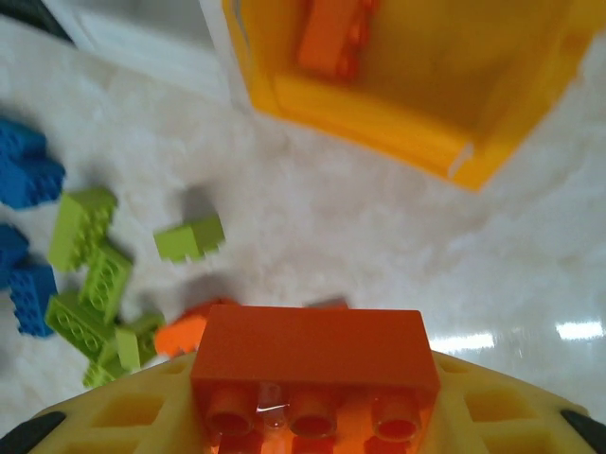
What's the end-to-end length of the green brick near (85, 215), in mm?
My estimate is 68 millimetres.

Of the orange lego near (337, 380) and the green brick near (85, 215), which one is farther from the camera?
The green brick is the more distant one.

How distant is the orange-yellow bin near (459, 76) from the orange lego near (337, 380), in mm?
My estimate is 173 millimetres.

